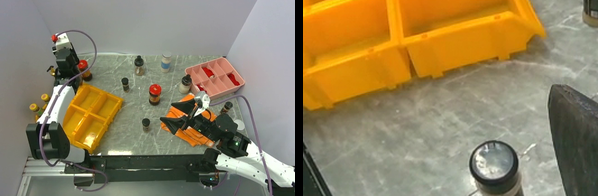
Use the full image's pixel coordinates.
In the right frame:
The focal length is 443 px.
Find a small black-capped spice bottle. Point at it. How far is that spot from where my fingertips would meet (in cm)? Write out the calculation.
Where the fingertips would meet: pixel (420, 94), depth ≈ 14.9 cm
Small black-capped spice bottle: pixel (498, 185), depth ≈ 35.7 cm
Ahead = object depth − fingertip depth = 35.7 − 14.9 = 20.8 cm
Right of the fingertips ≈ 5.6 cm
Down from the fingertips ≈ 10.0 cm
Straight-line distance = √(ahead² + right² + down²) = √(20.8² + 5.6² + 10.0²) = 23.7 cm
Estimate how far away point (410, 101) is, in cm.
56.4
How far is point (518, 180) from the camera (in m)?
0.374
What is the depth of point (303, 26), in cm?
61.7
